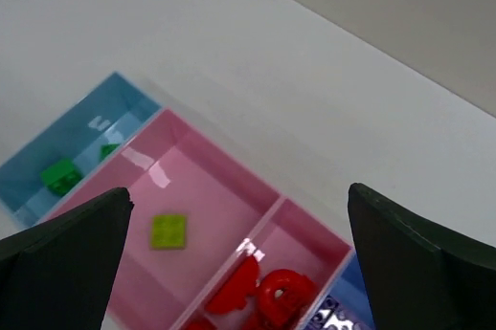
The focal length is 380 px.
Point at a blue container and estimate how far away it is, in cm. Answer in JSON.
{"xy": [114, 109], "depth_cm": 43.3}
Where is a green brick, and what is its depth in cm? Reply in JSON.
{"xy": [168, 235], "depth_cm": 37.2}
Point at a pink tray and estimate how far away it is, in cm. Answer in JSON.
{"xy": [174, 171], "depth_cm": 42.3}
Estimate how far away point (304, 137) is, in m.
0.447
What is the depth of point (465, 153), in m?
0.438
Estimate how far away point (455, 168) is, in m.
0.429
